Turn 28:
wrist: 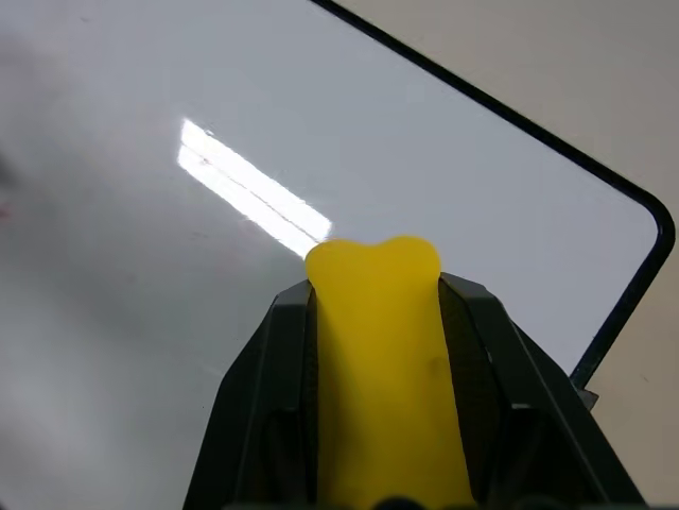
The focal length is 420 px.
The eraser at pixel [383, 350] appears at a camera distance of 8.9 cm.
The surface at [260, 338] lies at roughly 7.5 cm from the camera.
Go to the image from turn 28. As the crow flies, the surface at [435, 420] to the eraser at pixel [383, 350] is 1.7 cm.
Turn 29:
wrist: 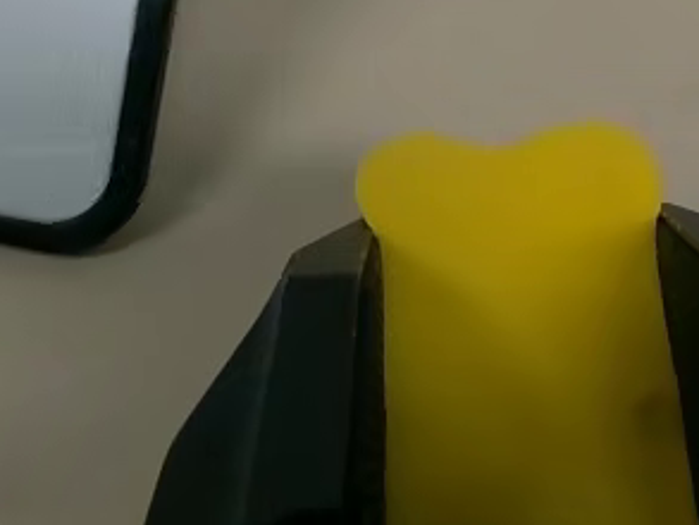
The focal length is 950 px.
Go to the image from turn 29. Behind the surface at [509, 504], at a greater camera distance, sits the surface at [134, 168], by 2.2 cm.
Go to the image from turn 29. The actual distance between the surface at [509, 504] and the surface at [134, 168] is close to 5.4 cm.
